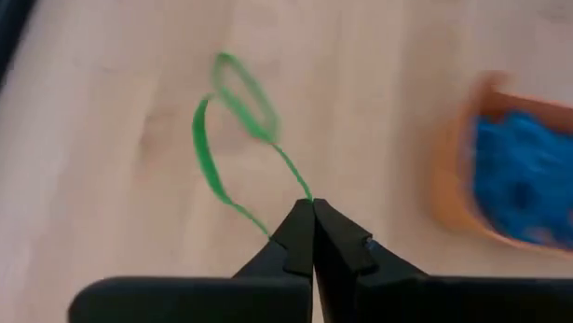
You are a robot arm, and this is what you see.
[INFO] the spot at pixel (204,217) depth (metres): 0.211
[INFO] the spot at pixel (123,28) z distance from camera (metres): 0.240
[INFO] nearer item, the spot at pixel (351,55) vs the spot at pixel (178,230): spot at pixel (178,230)
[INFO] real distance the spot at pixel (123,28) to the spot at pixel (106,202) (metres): 0.138
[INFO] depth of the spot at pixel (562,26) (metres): 0.260
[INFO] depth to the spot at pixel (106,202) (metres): 0.210
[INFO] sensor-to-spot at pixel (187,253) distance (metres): 0.206
